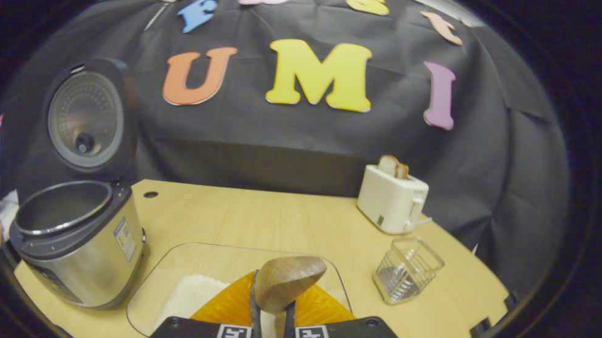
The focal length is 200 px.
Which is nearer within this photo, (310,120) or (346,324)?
(346,324)

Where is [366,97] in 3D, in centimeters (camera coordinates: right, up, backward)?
(23.7, 29.4, -64.8)

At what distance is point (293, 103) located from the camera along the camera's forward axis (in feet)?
2.187

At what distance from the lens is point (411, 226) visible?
0.503 metres

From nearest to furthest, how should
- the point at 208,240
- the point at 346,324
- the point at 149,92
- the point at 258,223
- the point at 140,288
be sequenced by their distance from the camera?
the point at 346,324 → the point at 140,288 → the point at 208,240 → the point at 258,223 → the point at 149,92

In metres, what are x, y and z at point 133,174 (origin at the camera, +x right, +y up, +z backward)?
(-0.747, 0.013, -0.688)

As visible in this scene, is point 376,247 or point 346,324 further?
point 376,247

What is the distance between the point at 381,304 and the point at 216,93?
0.830 m

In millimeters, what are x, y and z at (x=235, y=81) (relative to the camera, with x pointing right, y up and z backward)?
(-220, 378, -652)

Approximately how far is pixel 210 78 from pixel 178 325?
32.32 inches

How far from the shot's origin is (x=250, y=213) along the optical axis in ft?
1.691

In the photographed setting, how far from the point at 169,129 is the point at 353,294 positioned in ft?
2.790

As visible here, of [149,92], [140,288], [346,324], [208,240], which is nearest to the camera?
[346,324]

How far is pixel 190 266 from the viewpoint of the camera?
0.876ft

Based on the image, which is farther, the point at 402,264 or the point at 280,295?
the point at 402,264

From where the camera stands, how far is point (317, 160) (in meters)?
0.703

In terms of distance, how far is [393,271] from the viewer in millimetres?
263

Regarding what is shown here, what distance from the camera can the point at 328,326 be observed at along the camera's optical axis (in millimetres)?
61

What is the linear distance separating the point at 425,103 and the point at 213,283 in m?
0.875

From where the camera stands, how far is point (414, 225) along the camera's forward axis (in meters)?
0.509

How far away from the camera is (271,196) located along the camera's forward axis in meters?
0.660

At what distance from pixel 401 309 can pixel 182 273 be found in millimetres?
380

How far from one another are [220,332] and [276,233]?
39.1 centimetres
